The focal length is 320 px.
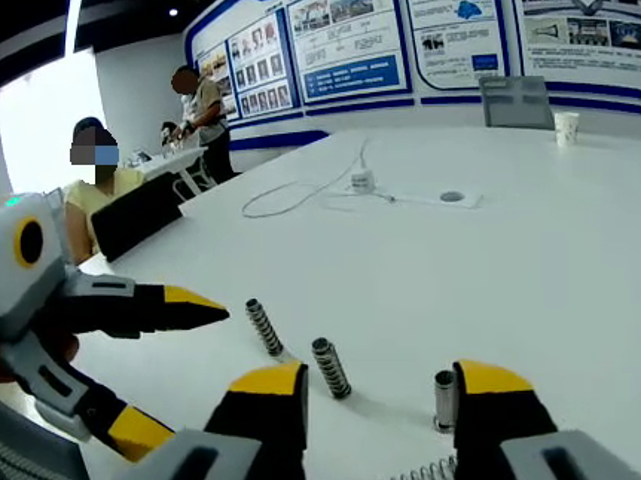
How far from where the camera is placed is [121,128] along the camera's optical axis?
3.67 m

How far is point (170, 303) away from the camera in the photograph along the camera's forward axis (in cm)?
19.0

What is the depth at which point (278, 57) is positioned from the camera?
282.1 cm

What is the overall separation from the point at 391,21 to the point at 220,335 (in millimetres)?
2417

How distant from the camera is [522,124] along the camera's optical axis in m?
1.41

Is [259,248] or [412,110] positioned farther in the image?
[412,110]

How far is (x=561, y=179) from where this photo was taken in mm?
424

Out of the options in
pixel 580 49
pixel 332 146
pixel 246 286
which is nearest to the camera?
pixel 246 286

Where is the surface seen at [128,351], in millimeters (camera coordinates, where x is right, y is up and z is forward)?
(-240, -136, 312)

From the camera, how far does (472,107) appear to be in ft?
6.10

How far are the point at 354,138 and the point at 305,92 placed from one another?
2.09 meters

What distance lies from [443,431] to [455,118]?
227.4 cm

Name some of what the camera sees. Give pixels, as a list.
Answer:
- bare pin (446, 399)

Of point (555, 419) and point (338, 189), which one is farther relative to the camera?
point (338, 189)

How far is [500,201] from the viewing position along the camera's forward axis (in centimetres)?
41.3

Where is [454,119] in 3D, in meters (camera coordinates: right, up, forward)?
(0.954, 0.882, 2.005)

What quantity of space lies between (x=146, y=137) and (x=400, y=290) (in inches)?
189.97

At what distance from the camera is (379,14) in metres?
1.91
